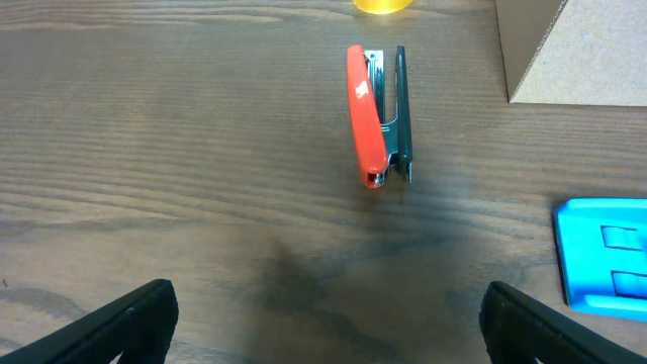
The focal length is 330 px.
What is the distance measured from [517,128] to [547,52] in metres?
0.05

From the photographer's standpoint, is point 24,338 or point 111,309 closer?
point 111,309

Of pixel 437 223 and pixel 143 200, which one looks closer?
pixel 437 223

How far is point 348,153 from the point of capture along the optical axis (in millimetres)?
209

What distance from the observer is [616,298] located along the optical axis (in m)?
0.14

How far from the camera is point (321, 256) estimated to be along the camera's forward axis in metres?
0.18

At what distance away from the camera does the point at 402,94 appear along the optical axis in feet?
0.68

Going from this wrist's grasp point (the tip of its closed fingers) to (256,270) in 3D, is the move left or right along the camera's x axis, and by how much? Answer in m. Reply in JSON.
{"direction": "left", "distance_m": 0.037}

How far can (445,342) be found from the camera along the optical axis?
0.15 m

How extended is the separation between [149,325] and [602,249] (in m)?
0.19

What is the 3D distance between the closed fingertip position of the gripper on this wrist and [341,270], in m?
0.08

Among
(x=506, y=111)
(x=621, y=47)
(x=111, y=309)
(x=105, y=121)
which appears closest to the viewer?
(x=111, y=309)

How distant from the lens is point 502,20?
0.768ft

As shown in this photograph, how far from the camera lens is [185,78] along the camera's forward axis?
0.26 meters

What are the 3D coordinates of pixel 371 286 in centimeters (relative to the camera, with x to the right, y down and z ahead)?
(2.4, 5.4, 17.0)

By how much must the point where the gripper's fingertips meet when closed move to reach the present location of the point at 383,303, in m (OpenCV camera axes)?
(0.030, 0.028, 0.070)

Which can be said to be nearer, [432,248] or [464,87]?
[432,248]

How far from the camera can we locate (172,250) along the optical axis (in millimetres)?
192

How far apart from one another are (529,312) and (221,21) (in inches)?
11.97

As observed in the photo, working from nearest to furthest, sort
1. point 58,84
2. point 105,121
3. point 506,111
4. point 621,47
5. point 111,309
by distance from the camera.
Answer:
point 111,309
point 621,47
point 506,111
point 105,121
point 58,84

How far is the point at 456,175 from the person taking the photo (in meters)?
0.19

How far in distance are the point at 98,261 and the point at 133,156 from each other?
0.241 feet

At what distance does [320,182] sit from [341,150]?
2.6 cm

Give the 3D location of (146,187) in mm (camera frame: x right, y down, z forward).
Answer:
(-118, 3, 215)

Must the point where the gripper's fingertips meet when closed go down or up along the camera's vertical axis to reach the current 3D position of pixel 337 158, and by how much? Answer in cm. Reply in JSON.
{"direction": "up", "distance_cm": 4.9}

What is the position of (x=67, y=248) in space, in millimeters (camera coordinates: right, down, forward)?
(-160, 41, 201)

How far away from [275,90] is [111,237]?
0.14 metres
